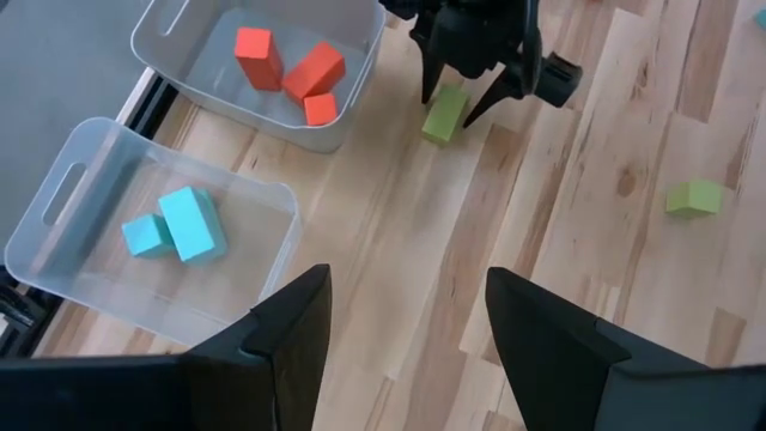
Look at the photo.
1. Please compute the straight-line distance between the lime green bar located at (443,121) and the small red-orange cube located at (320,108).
0.123 metres
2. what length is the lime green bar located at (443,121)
0.063 metres
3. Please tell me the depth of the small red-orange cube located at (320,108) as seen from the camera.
0.369 metres
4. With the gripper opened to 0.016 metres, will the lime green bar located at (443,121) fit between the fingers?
no
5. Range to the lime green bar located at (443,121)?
0.391 metres
